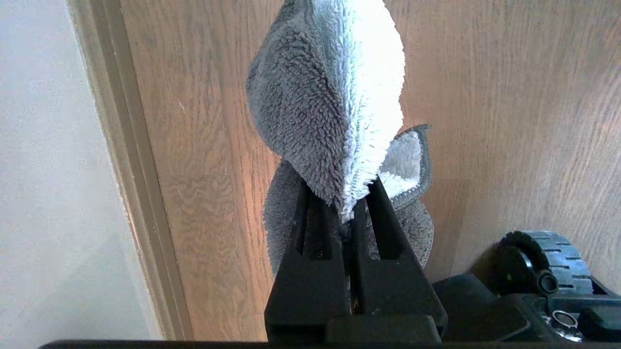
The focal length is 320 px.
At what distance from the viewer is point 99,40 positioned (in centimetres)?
37.8

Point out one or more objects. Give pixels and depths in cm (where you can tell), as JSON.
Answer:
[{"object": "wheel", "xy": [543, 262], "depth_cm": 42.3}, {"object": "cloth", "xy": [329, 97]}]

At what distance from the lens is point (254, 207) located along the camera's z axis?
0.52 meters

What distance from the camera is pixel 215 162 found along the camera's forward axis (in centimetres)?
48.3

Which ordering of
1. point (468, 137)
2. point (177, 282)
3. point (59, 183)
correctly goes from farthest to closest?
1. point (177, 282)
2. point (468, 137)
3. point (59, 183)

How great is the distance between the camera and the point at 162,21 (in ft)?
1.31

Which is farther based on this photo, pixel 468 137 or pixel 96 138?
pixel 468 137

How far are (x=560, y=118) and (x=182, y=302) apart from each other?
27.48 inches

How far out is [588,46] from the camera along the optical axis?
1.317ft

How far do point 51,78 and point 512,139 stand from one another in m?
0.58

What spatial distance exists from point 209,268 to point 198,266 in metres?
0.02

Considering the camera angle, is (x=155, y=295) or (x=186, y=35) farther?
(x=155, y=295)

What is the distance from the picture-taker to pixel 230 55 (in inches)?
16.41

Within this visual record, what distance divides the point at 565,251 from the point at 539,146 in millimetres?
151

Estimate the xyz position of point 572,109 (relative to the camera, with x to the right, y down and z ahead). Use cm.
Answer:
(36.4, -9.7, 43.4)

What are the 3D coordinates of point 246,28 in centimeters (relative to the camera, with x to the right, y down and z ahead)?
(-8.3, -19.3, 40.4)

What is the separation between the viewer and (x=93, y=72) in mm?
378

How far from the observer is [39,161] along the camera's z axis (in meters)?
0.31
